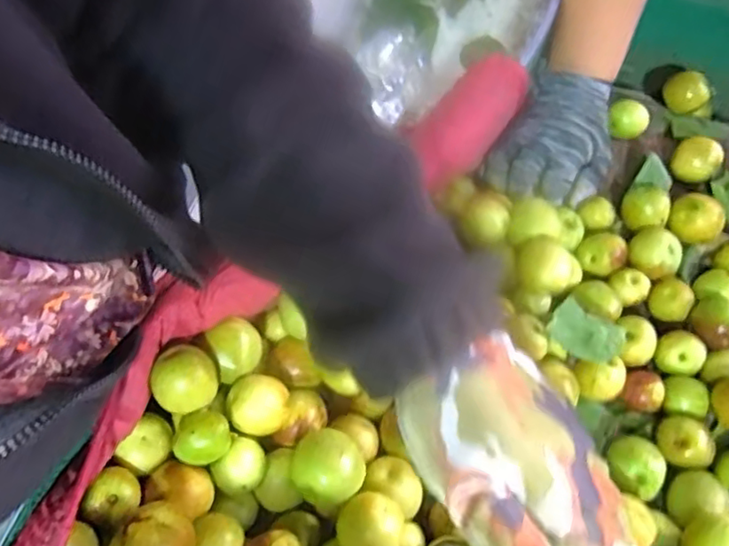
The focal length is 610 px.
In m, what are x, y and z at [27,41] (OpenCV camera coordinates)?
(-0.096, -0.066, 0.175)

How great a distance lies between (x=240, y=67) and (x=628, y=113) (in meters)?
0.412

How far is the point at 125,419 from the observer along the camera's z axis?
1.139 feet

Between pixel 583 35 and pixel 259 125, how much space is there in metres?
0.441

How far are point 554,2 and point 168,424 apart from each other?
456mm

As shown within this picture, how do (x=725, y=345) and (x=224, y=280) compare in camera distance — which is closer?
(x=224, y=280)

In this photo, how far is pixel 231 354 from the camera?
1.294 feet

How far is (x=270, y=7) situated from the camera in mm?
260

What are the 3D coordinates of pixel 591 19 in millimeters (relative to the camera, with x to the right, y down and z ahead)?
(208, -233, 563)

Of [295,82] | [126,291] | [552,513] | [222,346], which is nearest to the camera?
[552,513]

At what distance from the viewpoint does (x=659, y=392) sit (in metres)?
0.436

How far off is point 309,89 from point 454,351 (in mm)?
123

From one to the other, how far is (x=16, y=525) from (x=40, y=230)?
0.206 meters

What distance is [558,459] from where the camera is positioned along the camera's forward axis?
0.763 feet

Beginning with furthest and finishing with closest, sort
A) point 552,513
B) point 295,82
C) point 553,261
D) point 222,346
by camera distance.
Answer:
point 553,261 → point 222,346 → point 295,82 → point 552,513

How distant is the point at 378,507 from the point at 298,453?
0.058 meters

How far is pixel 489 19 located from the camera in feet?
2.101

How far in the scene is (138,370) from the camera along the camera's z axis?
35.8cm

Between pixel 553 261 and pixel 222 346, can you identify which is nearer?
pixel 222 346

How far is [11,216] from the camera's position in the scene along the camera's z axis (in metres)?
0.186

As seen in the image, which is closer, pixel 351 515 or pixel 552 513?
pixel 552 513

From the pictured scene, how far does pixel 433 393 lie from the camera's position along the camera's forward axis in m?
0.239

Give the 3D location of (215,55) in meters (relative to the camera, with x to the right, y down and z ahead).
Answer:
(-0.060, -0.087, 0.246)
